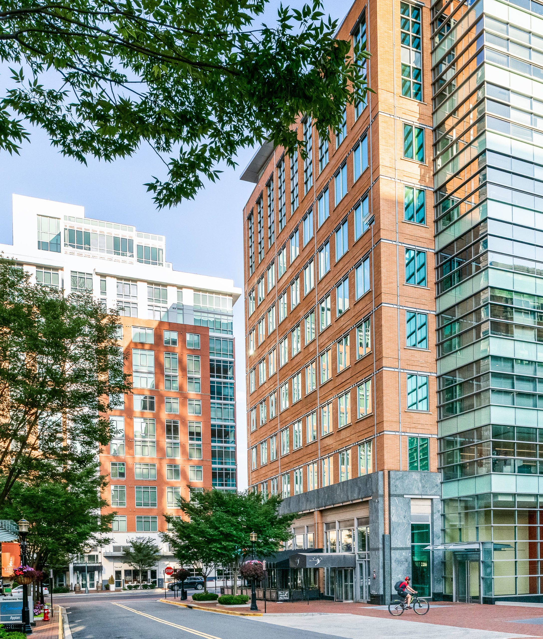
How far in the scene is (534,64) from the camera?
40031 mm

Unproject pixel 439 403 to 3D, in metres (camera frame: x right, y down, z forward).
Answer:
(9.21, 4.59, 40.06)

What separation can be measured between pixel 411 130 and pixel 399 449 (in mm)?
18222

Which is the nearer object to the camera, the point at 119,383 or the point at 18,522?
the point at 119,383

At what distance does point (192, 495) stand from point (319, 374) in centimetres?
1338

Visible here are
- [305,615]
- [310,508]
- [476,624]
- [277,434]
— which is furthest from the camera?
[277,434]

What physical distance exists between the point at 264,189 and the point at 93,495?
34086mm

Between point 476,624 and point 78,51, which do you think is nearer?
point 78,51

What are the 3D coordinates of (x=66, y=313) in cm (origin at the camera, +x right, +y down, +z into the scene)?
(-725, -21, 2584)

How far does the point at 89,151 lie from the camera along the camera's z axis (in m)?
10.6

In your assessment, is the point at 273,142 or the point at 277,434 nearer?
the point at 273,142

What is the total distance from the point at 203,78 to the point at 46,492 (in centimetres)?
3972

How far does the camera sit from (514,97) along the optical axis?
128 ft

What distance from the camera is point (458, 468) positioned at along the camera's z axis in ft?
124

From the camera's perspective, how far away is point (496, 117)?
1500 inches

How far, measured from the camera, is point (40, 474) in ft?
93.2

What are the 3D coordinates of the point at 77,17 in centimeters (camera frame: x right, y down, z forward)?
(-243, -378, 912)

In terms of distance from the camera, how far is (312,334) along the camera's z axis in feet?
173

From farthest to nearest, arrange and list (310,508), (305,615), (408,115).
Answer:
(310,508), (408,115), (305,615)

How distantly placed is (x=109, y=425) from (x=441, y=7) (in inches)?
1229

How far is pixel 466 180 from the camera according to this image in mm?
39125

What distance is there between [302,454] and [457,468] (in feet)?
58.3

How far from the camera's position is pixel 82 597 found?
74125 mm
